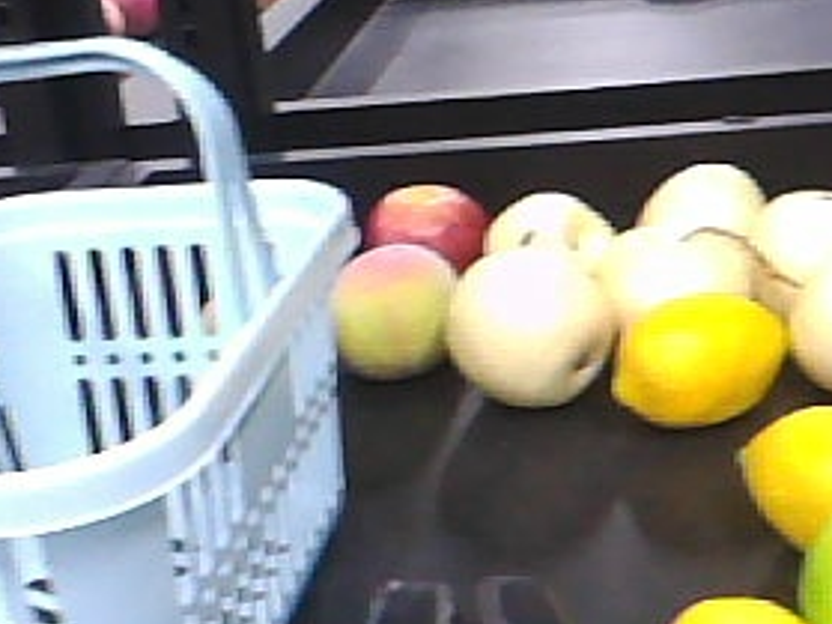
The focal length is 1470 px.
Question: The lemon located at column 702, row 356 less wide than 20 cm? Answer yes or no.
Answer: Yes.

